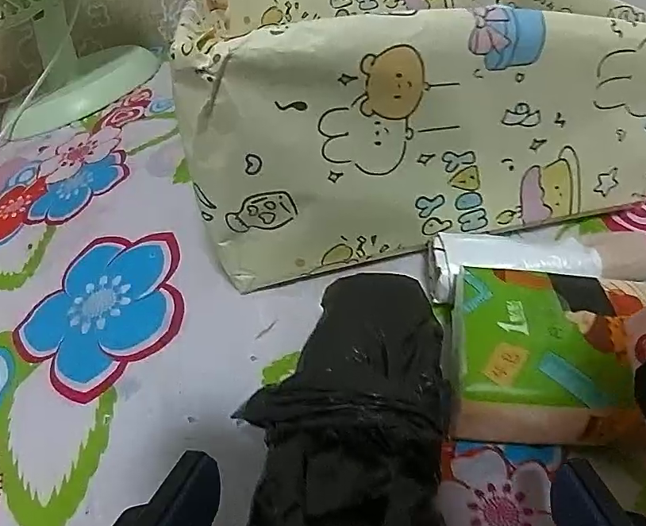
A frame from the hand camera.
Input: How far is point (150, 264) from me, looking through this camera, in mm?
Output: ~213 millimeters
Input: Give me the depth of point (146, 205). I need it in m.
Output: ~0.251 meters
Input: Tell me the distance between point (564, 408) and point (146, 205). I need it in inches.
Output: ~8.7 inches
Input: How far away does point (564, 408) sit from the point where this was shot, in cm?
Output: ~11.5 centimeters
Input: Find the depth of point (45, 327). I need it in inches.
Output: ~7.5 inches
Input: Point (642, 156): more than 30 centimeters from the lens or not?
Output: no
